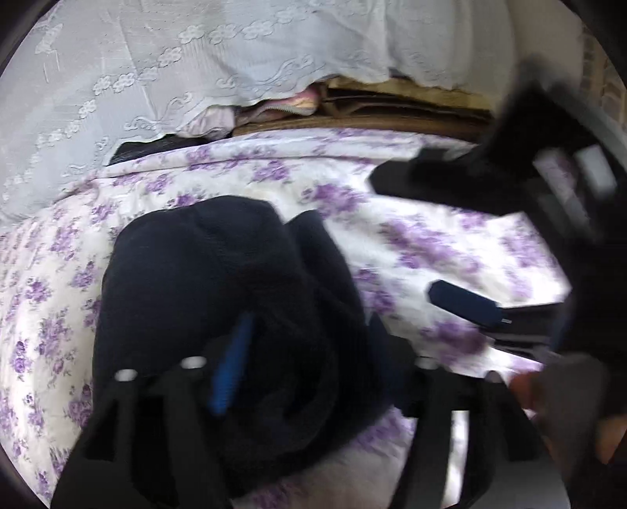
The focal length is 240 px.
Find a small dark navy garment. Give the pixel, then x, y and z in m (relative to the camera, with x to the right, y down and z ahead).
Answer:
(220, 298), at (-0.054, 0.025, 0.136)

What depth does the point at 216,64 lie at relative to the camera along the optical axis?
0.295 meters

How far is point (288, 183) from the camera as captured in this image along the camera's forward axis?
24.0cm

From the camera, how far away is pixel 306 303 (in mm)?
142

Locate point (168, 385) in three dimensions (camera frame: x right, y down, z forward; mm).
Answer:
(-46, 41, 60)

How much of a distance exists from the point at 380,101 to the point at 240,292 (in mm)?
451

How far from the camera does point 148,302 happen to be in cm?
12.6

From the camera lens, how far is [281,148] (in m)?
0.258

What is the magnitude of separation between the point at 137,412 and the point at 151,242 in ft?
0.467

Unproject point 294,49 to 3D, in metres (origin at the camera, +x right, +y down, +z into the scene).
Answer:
(-0.026, -0.350, 0.294)

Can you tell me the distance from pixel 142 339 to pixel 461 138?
0.626m

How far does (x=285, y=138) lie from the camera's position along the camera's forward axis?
281 millimetres

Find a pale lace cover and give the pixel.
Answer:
(157, 78)

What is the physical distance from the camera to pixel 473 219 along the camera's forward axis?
0.219m

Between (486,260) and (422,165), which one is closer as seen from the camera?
(422,165)

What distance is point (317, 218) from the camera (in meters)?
0.195

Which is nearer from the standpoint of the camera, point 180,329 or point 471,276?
point 180,329

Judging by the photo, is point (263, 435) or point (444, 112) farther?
point (444, 112)

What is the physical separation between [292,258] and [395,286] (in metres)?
0.086
